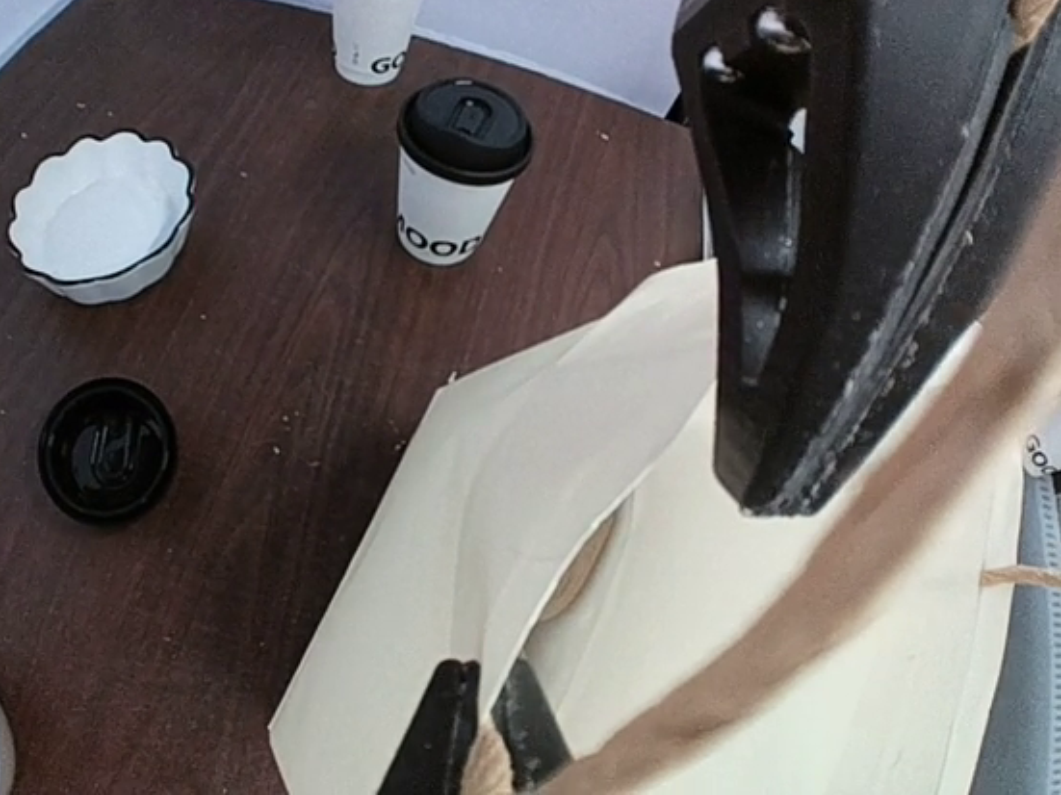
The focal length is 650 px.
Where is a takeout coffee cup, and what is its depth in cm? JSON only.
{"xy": [466, 135], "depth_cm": 36.8}
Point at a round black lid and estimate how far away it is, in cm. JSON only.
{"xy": [106, 453], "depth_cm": 34.6}
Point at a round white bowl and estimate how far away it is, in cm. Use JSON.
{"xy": [99, 228], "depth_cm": 41.4}
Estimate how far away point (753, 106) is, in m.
0.092
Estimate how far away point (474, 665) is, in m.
0.086
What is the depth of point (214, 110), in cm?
50.5
